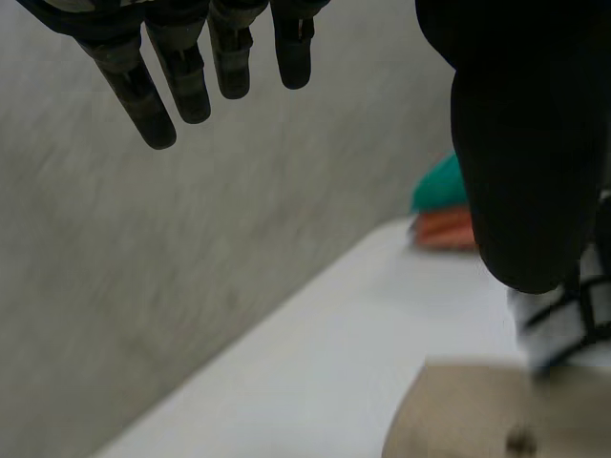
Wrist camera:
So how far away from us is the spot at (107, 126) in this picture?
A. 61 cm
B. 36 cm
A
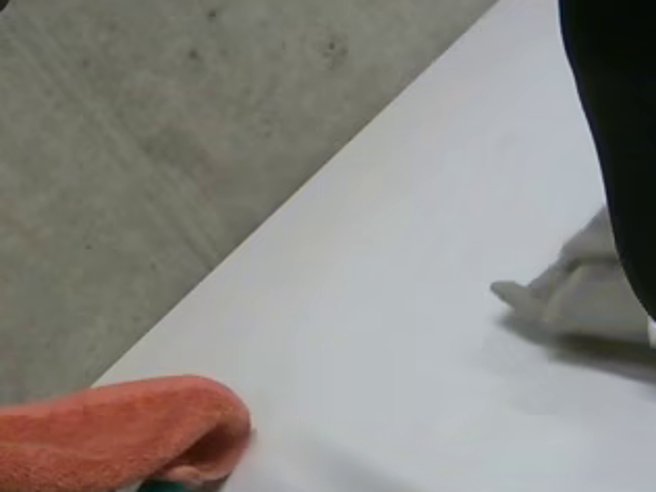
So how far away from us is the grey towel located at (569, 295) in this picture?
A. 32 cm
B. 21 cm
A
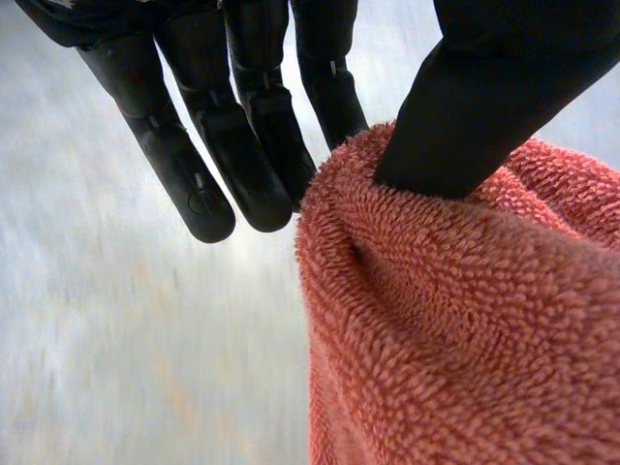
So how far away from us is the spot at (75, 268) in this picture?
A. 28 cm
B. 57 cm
B
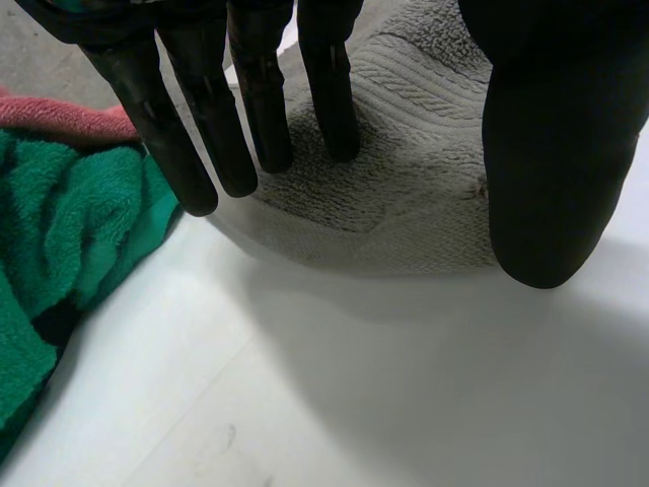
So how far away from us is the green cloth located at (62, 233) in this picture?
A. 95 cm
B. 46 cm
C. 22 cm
C
